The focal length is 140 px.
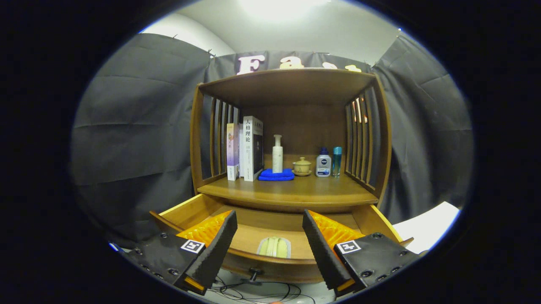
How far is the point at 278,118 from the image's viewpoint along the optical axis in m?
0.644

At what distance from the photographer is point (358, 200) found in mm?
288

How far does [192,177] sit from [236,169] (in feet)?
0.578

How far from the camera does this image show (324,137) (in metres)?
0.608

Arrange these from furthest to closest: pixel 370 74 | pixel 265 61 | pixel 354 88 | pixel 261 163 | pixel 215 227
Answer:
1. pixel 265 61
2. pixel 261 163
3. pixel 354 88
4. pixel 370 74
5. pixel 215 227

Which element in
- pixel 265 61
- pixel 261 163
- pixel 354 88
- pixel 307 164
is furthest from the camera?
pixel 265 61

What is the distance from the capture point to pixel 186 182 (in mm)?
805

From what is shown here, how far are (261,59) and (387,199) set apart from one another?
182.7 cm

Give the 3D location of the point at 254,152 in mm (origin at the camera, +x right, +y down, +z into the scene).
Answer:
(-74, -24, 511)

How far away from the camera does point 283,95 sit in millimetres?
486

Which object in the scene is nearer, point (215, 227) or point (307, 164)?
point (215, 227)

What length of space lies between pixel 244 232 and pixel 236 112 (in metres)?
0.610

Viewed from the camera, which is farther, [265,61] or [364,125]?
[265,61]

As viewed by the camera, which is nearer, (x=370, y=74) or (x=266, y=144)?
(x=370, y=74)

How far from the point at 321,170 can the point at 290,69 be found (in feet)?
1.428

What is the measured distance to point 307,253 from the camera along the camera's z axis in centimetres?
23.2

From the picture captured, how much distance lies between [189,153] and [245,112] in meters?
0.540

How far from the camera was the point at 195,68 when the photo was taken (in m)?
0.847

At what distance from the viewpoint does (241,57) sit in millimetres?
1043

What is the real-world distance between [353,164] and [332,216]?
10.01 inches

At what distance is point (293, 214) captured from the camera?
422 millimetres

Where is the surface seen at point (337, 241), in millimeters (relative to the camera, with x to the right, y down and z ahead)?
(48, 72, 76)

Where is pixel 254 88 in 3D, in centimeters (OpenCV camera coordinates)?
(-6.8, -27.0, 41.6)
